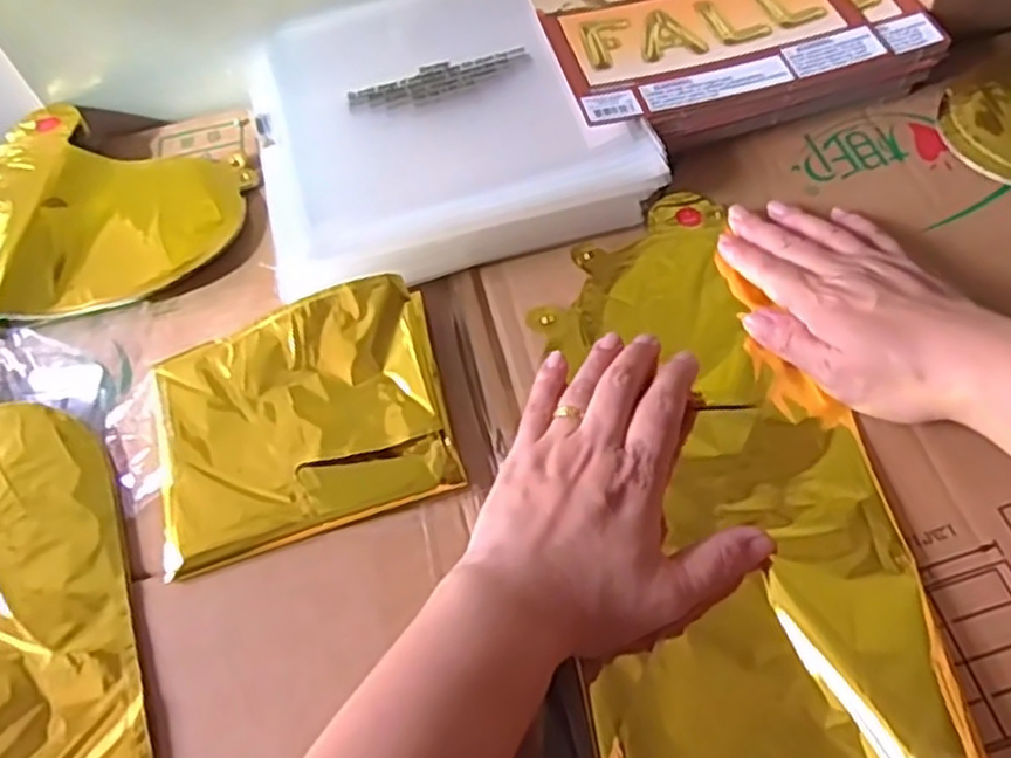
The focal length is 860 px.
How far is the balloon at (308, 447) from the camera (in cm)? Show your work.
Opposite edges: (160, 461), (437, 370)
Actual span ~ 14.4 cm
Span in the image = sqrt((437 - 160)**2 + (461 - 370)**2) = 292 px
Distance = focal length * actual span / span in the image = 860 * 14.4 / 292 = 42.4 cm
